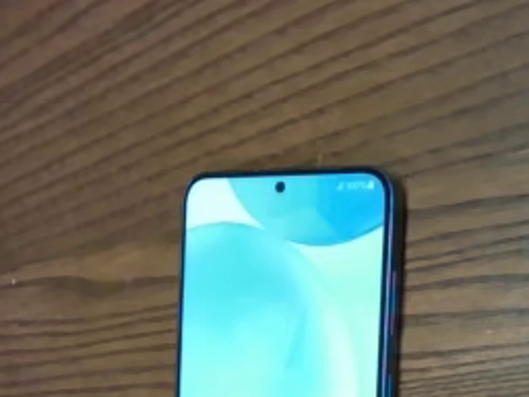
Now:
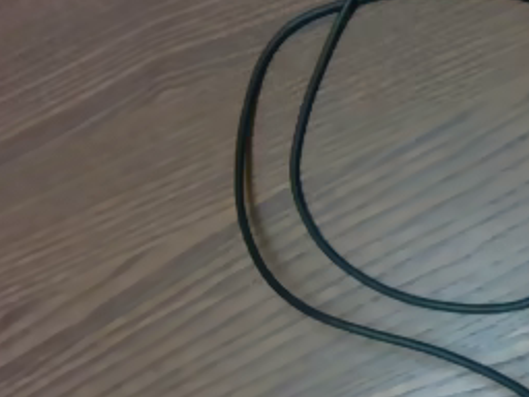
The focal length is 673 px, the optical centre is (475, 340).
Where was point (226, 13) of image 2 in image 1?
out of view
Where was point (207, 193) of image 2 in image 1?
out of view
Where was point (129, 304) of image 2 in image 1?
out of view
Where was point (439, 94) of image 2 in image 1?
out of view
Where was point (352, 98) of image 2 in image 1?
out of view
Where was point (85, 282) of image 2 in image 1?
out of view
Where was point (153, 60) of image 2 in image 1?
out of view
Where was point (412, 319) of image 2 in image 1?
out of view
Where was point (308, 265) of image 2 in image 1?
out of view
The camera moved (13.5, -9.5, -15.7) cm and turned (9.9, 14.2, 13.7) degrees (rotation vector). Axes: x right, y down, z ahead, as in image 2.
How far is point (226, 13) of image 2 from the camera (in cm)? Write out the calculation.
Match in image 1: out of view, so can't triangulate
Depth ≈ 37.1 cm
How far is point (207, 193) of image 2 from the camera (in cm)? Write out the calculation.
Match in image 1: out of view, so can't triangulate
Depth ≈ 36.0 cm
